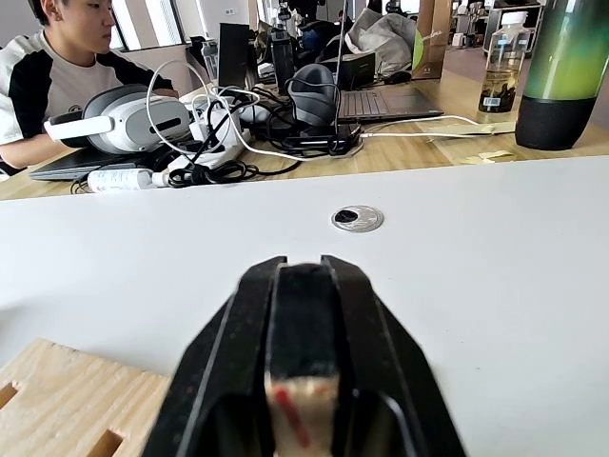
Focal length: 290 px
Q: What's the spatial distance between the spot at x=17, y=155 and the spot at x=309, y=213, in centimeters? Digits only.
A: 96.0
Q: Is the spot at x=17, y=155 nearer to the camera than the spot at x=99, y=197, or the other way round?
A: spot at x=99, y=197
Q: Compute the norm of the vector from the spot at x=534, y=124 to the spot at x=15, y=62. [centimeters] Digits only.
A: 124.3
Q: Checking: how far is the spot at x=525, y=242 from my camera right now, in centimeters? Digits only.
A: 26.4
